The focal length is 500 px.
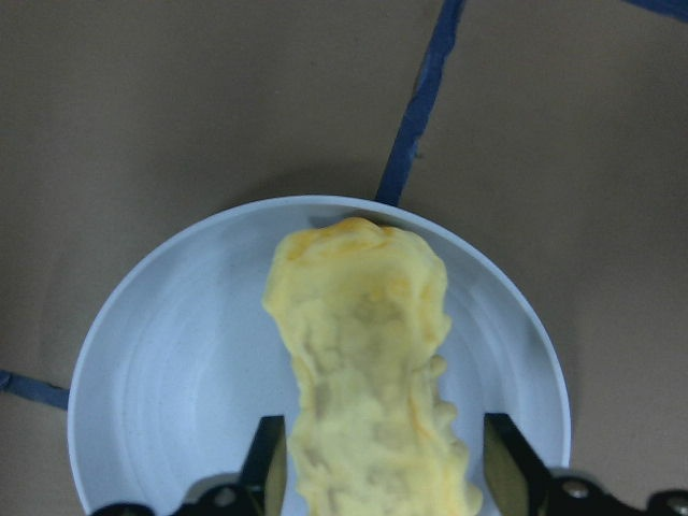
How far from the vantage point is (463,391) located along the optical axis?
22.1cm

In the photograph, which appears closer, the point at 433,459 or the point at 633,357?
the point at 433,459

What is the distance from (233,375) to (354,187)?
0.326 feet

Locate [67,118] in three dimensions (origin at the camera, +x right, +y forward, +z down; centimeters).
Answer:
(-11.9, 21.2, -6.0)

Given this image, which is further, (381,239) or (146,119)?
(146,119)

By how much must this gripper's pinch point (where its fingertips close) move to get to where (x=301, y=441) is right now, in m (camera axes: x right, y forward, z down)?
(-0.028, 0.018, 0.007)

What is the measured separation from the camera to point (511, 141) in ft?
0.68

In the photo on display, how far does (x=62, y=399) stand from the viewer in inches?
9.10

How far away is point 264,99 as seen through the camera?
0.680 ft

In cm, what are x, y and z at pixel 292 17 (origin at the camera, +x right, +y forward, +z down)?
(-2.1, 20.1, -9.8)

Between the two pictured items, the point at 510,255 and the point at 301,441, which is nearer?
the point at 301,441

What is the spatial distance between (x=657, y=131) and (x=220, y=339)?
204 mm

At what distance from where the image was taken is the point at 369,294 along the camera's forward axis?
0.17 meters

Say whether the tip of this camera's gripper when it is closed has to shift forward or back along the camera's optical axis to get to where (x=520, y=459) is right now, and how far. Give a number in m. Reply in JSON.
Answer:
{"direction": "back", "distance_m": 0.036}

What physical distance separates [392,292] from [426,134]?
0.07 m

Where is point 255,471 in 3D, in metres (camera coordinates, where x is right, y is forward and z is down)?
(-0.022, 0.121, 0.051)

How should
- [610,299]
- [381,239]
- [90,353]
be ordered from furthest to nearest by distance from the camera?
[610,299] > [90,353] > [381,239]

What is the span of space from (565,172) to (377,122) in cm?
8.1

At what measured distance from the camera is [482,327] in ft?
0.71

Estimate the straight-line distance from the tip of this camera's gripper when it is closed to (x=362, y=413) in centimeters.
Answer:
1.4

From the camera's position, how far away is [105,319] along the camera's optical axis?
0.631 feet

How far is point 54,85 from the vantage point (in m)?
0.21

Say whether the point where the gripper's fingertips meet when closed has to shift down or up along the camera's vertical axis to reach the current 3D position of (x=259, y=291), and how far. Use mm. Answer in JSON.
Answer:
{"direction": "up", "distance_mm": 44}

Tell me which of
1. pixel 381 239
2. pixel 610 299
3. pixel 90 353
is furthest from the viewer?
pixel 610 299

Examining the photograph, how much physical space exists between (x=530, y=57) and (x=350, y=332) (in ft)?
0.43

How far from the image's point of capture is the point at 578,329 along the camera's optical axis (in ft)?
0.72
